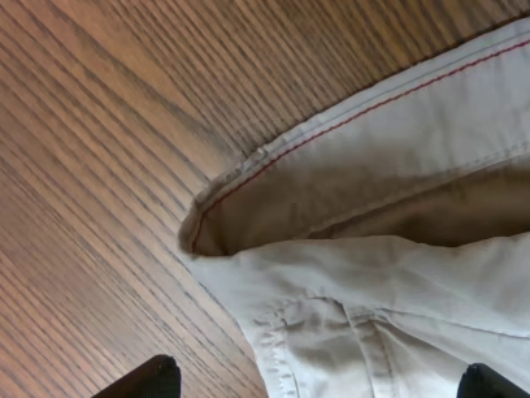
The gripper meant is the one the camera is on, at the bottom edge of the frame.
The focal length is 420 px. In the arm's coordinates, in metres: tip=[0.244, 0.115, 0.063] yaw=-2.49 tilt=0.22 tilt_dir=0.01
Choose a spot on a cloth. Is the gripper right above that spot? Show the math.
Cloth: at (483, 220)
Where the gripper would land: (351, 265)
Error right in the picture ≈ 0.046 m
Error up in the picture ≈ 0.019 m
Picture right, in the arm's axes = (cos(yaw), sin(yaw)) = (cos(-2.49), sin(-2.49)) = (-0.795, -0.606)
Picture up, in the arm's axes = (-sin(yaw), cos(yaw)) = (0.606, -0.795)
Move = error right × picture right + error up × picture up = 0.046 × (-0.795, -0.606) + 0.019 × (0.606, -0.795) = (-0.025, -0.043) m
New position = tip + move = (0.244, 0.115) + (-0.025, -0.043) = (0.219, 0.072) m
Length of the move = √((-0.025)² + (-0.043)²) = 0.050 m
Lined up (within 0.02 m)? 0.050 ≥ 0.02, so no
